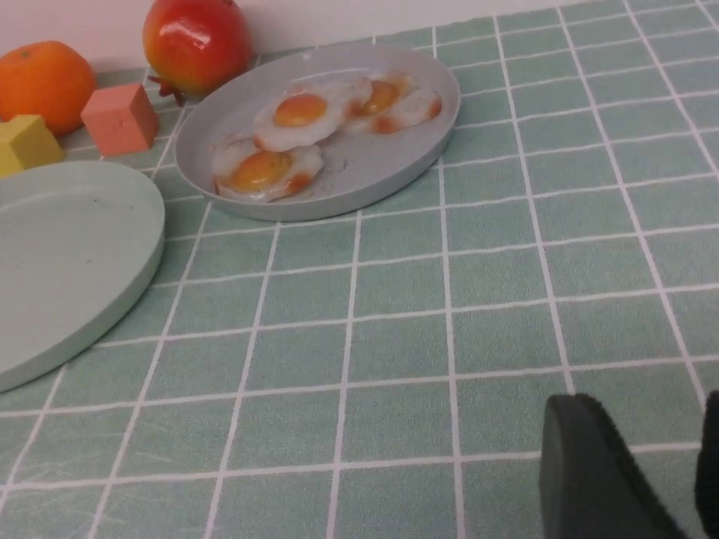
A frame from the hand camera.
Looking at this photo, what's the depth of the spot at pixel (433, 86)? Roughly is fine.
Maybe 46 cm.
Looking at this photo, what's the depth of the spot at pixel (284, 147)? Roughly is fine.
Maybe 44 cm.
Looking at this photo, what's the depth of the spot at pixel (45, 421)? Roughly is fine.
Maybe 33 cm.
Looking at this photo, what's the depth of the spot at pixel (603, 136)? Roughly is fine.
Maybe 40 cm.
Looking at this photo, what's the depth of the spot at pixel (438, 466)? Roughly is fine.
Maybe 26 cm.
